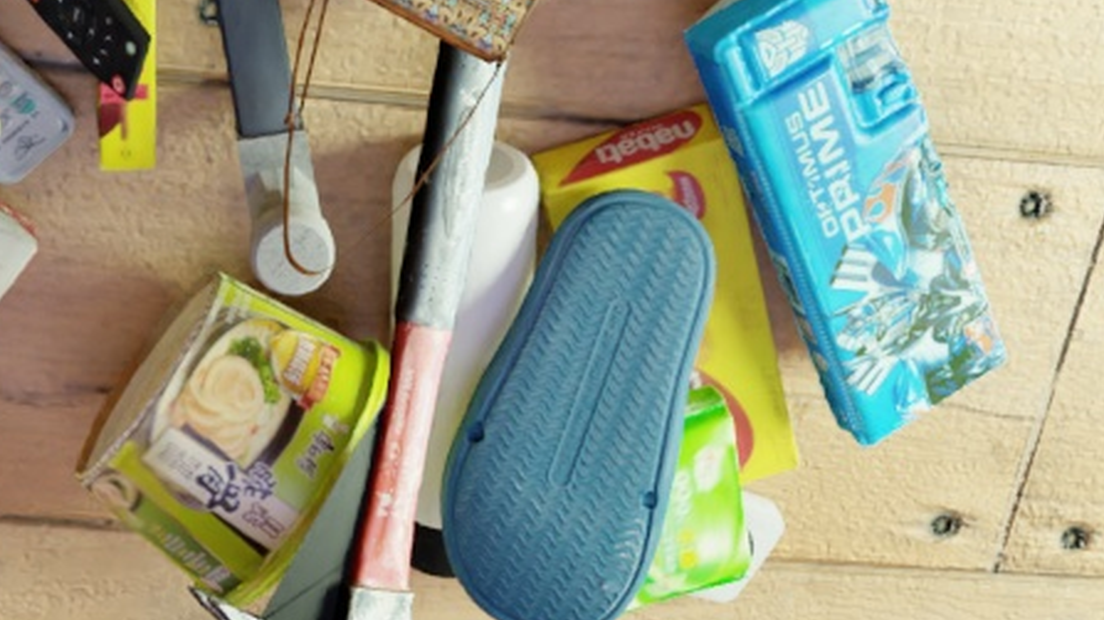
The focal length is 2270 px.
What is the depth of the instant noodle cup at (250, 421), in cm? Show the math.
Opposite edges: (339, 333), (193, 587)
Physical span parallel to the image plane: about 13.7 cm
Span in pixels = sqrt((339 - 193)^2 + (587 - 333)^2) = 293 px
Depth = focal length * physical span / span in pixels = 2270 * 13.7 / 293 = 106.1 cm
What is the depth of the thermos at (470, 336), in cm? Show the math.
Opposite edges: (418, 154), (418, 522)
Physical span parallel to the image plane: about 18.0 cm
Span in pixels = 522 - 154 = 368 px
Depth = focal length * physical span / span in pixels = 2270 * 18.0 / 368 = 111.0 cm
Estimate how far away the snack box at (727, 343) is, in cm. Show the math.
Opposite edges: (641, 120), (749, 483)
Physical span parallel to the image plane: about 18.7 cm
Span in pixels = sqrt((749 - 641)^2 + (483 - 120)^2) = 379 px
Depth = focal length * physical span / span in pixels = 2270 * 18.7 / 379 = 112.0 cm
